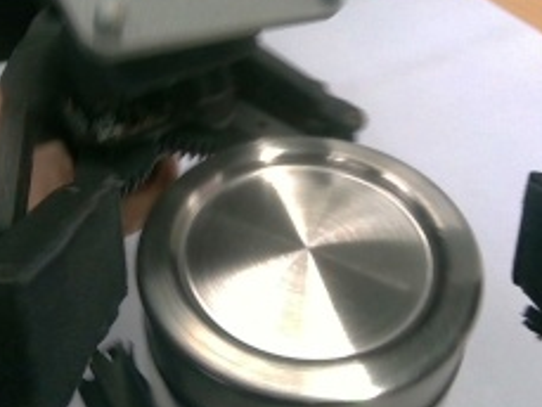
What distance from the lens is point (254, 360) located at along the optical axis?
90 mm

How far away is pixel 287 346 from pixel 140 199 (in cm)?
10.1

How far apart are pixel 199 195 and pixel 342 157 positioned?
0.110 feet

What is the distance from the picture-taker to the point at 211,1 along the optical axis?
0.322ft

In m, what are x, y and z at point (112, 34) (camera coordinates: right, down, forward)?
(-0.028, -0.030, 0.089)

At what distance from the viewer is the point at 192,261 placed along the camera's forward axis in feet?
0.335

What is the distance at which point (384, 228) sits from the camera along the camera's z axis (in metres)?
0.108

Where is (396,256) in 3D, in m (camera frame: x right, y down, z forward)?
(0.025, 0.011, 0.104)

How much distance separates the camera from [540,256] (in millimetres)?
86

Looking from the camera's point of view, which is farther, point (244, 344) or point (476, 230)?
point (476, 230)

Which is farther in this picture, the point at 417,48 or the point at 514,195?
the point at 417,48

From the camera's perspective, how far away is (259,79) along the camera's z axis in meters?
0.158

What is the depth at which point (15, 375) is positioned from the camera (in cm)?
6.4

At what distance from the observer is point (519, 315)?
280mm

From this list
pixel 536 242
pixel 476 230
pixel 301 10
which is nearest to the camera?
pixel 536 242

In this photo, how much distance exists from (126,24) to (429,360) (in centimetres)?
8.0

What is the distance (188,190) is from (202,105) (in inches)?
1.55

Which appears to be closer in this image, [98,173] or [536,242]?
[536,242]

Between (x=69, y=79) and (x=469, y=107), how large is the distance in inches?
13.61

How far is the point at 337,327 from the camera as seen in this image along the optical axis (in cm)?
9.4

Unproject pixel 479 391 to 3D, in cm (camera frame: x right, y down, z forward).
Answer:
(10.1, 9.1, 25.4)

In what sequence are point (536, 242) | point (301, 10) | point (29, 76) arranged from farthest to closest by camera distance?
point (29, 76) > point (301, 10) > point (536, 242)

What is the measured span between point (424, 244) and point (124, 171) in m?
0.083
